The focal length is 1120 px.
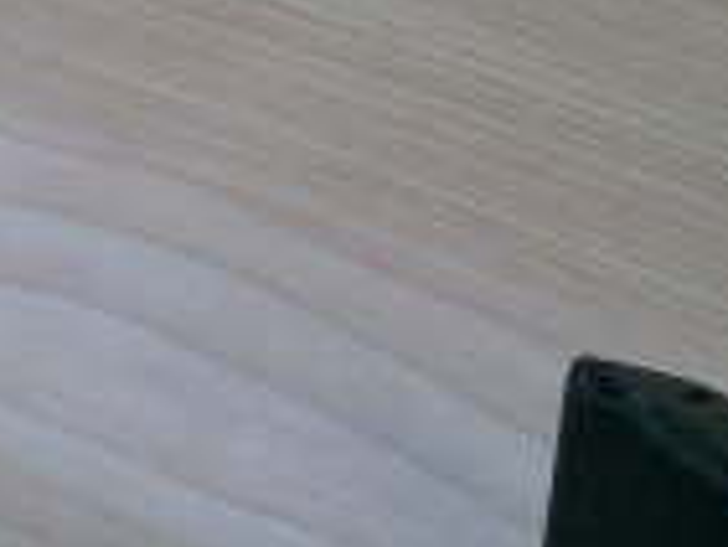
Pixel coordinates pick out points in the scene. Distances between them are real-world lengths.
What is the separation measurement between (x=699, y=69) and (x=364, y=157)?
58mm

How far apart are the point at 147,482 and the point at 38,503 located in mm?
15

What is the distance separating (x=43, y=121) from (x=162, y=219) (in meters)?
0.027

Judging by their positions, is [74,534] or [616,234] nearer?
[74,534]

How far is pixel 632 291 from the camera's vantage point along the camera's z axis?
17.6cm

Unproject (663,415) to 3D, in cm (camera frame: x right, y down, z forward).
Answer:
(2.2, 1.1, 9.2)

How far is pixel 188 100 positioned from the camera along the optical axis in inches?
7.17

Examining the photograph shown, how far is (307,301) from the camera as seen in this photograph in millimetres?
166

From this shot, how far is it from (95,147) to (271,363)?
0.046 metres

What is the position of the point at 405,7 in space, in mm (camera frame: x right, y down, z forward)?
(5, -45, 200)

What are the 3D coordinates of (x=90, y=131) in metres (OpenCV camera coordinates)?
(-0.043, -0.023, 0.176)

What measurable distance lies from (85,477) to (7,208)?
0.150 ft

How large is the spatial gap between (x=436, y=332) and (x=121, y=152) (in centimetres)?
5.6

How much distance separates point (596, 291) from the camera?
175 millimetres

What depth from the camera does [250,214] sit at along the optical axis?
172 millimetres

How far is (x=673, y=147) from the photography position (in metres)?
0.192

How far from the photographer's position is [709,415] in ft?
0.306

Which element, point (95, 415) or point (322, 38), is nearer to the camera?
point (95, 415)

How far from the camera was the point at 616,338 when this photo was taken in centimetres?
17.2

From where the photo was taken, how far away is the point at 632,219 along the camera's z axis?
18.4 centimetres
